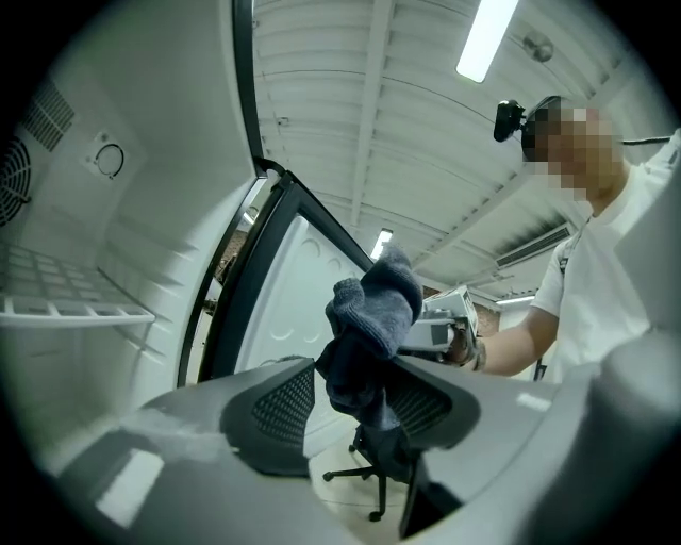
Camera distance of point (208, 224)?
It's roughly 0.137 m from the lens.
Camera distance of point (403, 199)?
It's roughly 2.214 m from the lens.
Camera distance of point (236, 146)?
It's roughly 0.115 m from the lens.
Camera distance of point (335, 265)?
It's roughly 0.287 m from the lens.
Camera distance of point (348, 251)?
It's roughly 0.299 m from the lens.
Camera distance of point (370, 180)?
It's roughly 2.066 m from the lens.
